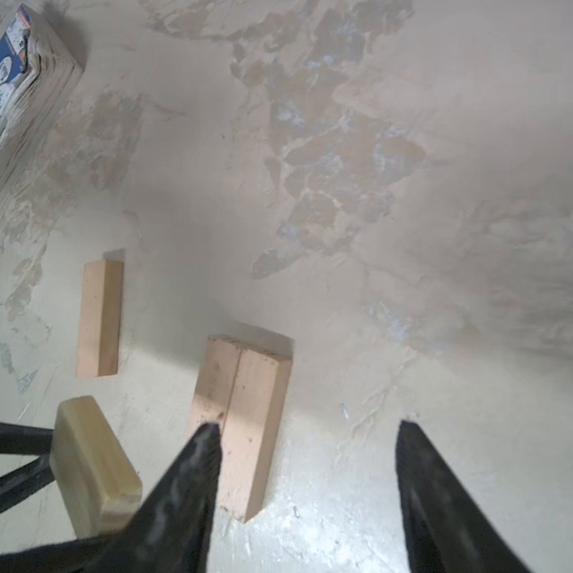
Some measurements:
1. Reading the scene left to right like a line of text, which comes first, the small end-grain block located at (x=256, y=402) or the pale wood block located at (x=101, y=287)?
(a) the pale wood block
(b) the small end-grain block
a
2. Suppose an object were set at the exact midpoint of the pale wood block located at (x=101, y=287) and the small end-grain block located at (x=256, y=402). Would it show up right of the pale wood block located at (x=101, y=287) in the image?
(a) yes
(b) no
a
